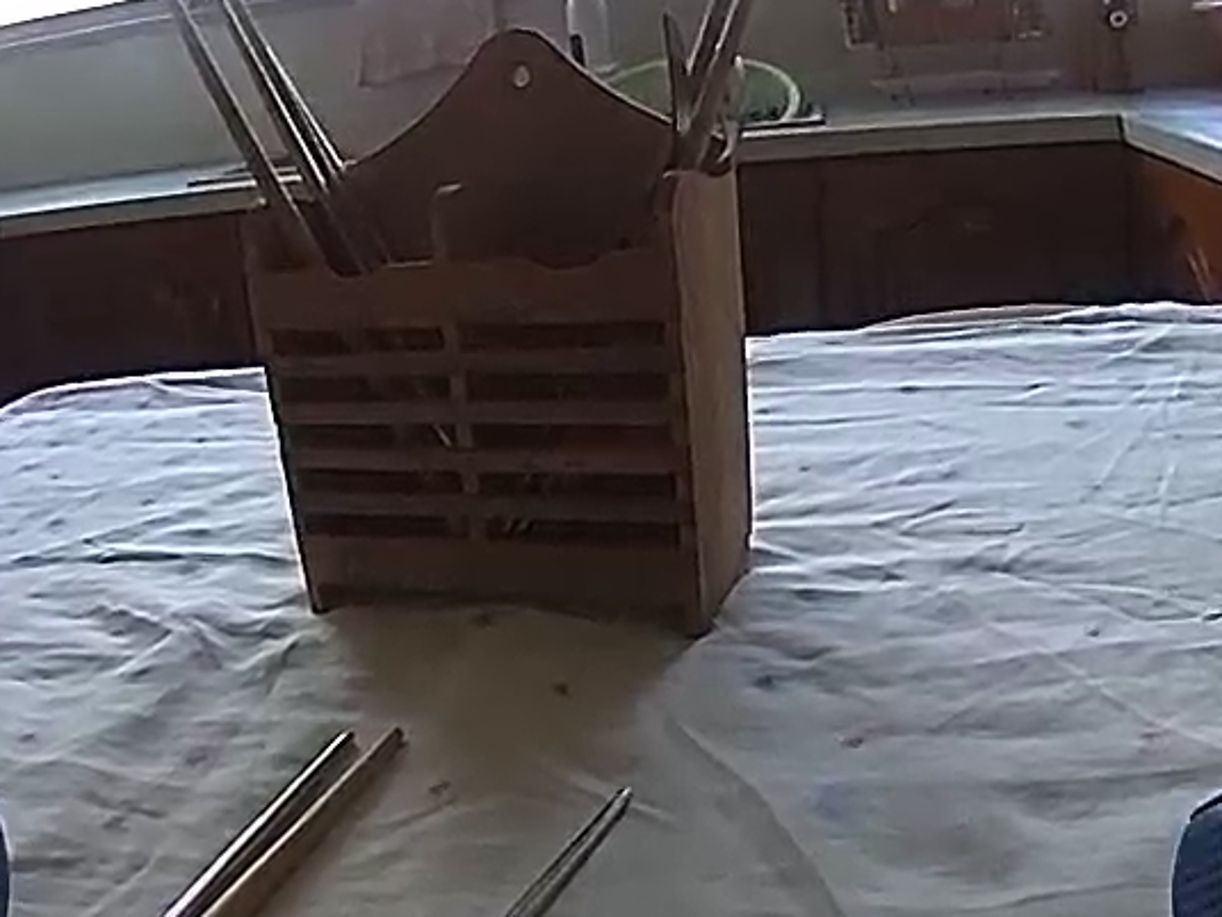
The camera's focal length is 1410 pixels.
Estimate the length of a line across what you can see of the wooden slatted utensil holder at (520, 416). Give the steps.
Physical span ~ 19.1 cm
Edge pixels: (499, 35), (499, 601)
Span in pixels = 601 - 35 = 566 px
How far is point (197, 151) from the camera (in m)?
2.27
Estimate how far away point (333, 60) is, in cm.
218.9
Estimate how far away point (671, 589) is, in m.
0.43
